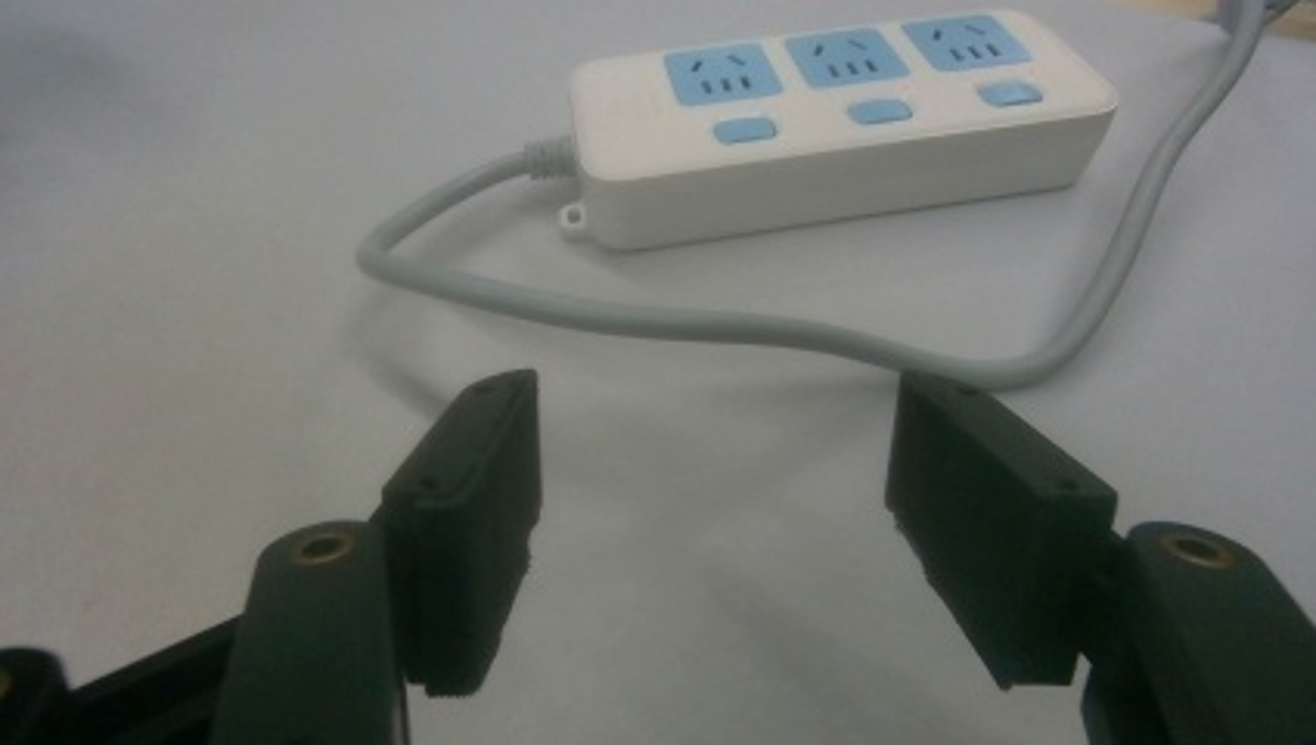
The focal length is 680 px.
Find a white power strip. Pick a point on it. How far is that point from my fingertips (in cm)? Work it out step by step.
Where the fingertips would meet: at (710, 411), depth ~ 11.2 cm
White power strip: at (805, 128), depth ~ 20.1 cm
Forward = object depth - fingertip depth = 20.1 - 11.2 = 8.9 cm
Right of the fingertips ~ 3.6 cm
Down from the fingertips ~ -7.9 cm
Straight-line distance = sqrt(forward**2 + right**2 + down**2) = sqrt(8.9**2 + 3.6**2 + (-7.9)**2) = 12.4 cm
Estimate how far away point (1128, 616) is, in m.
0.063
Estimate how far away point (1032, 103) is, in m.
0.204
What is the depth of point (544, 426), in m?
0.176
